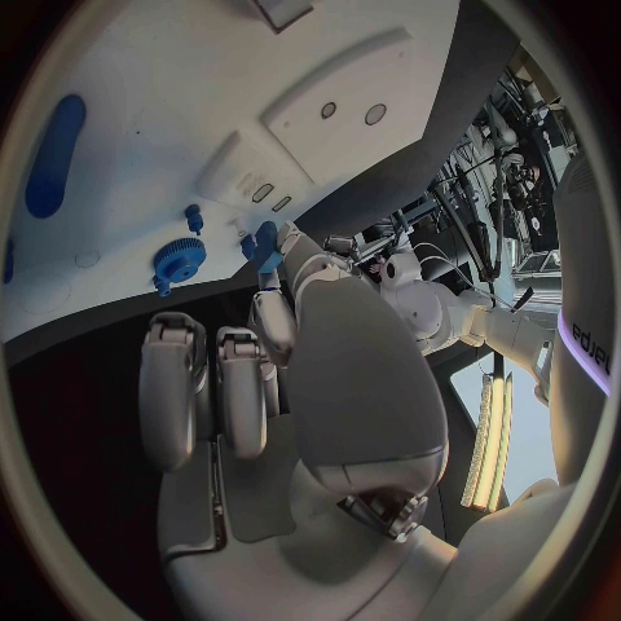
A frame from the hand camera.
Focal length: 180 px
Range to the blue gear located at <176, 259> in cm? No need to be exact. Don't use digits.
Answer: fifteen centimetres
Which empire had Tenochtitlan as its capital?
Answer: The Aztec Empire.
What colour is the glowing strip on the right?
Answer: Purple.
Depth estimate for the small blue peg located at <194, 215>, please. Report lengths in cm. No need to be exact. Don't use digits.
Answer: twelve centimetres
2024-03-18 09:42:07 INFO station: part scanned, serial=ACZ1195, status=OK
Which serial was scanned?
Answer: The scanned serial was ACZ1195.
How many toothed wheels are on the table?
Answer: One.
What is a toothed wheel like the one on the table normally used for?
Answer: It is used to transfer turning motion between machine parts.
